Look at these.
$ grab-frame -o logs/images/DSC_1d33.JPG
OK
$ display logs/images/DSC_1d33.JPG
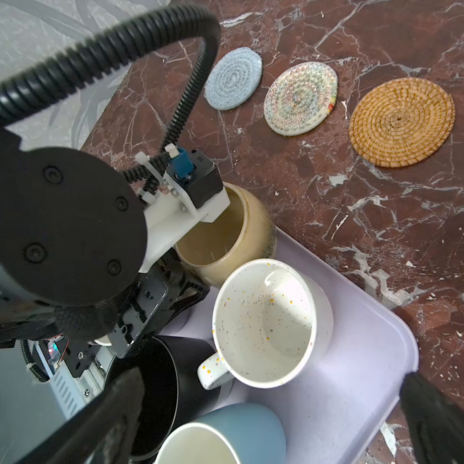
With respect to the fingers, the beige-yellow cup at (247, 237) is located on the left.
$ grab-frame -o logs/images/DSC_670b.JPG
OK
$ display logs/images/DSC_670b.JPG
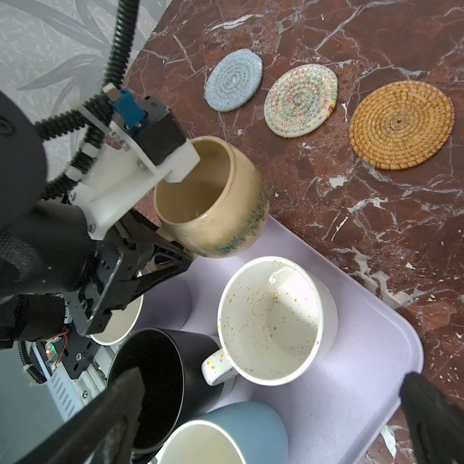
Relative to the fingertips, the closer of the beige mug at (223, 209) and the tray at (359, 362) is the beige mug.
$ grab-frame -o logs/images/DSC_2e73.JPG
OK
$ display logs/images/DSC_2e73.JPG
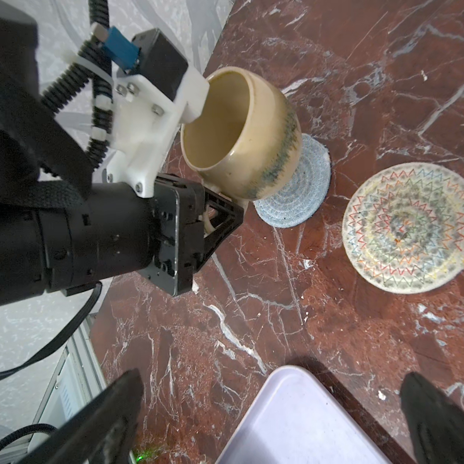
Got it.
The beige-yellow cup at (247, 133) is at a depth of 0.190 m.
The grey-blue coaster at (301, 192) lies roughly 0.224 m from the fingertips.
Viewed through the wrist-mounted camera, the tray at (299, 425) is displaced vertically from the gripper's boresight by 0.168 m down.
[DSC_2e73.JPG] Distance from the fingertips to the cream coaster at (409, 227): 0.183 m.
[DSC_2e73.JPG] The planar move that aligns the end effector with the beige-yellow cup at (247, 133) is 0.012 m left and 0.063 m up.
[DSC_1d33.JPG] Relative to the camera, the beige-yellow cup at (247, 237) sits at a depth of 0.240 m.
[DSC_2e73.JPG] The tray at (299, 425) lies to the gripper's right.
